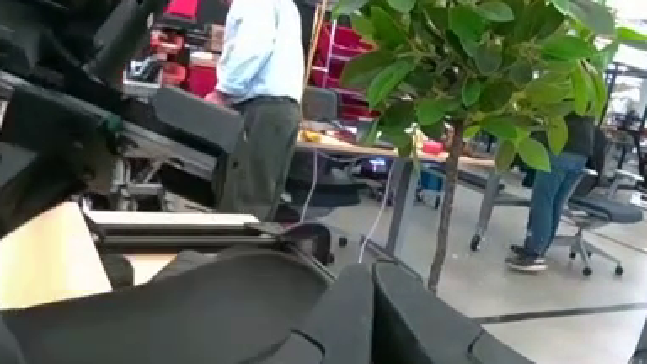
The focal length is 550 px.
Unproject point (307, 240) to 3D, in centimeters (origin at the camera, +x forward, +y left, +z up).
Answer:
(86.8, 2.6, -9.3)

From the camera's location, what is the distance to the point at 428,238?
3.744 m

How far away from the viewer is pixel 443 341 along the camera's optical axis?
0.071m

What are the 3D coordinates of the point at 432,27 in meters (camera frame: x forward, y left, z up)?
(0.362, -0.072, 0.102)

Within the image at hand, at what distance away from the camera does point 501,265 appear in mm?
3763

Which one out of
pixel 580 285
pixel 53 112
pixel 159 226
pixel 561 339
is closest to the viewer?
pixel 53 112

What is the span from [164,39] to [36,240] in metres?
1.957

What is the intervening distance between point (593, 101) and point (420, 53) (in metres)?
0.128

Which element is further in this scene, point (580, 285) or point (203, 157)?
point (580, 285)

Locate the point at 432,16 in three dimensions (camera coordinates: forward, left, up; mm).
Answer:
(357, -71, 108)

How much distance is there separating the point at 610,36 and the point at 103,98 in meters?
0.289

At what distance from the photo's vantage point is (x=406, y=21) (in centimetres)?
36.6

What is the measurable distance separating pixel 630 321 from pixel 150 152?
3631mm

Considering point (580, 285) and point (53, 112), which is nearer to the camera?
point (53, 112)

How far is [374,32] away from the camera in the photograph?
38.2cm

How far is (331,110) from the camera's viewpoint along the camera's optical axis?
3116 mm

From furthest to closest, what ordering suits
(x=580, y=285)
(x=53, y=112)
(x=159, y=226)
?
1. (x=580, y=285)
2. (x=159, y=226)
3. (x=53, y=112)

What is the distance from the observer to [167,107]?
19.9cm

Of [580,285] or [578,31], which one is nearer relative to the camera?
[578,31]

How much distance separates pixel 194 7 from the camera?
225.5 cm

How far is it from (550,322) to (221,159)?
3.136m

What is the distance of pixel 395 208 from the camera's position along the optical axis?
333.3 cm
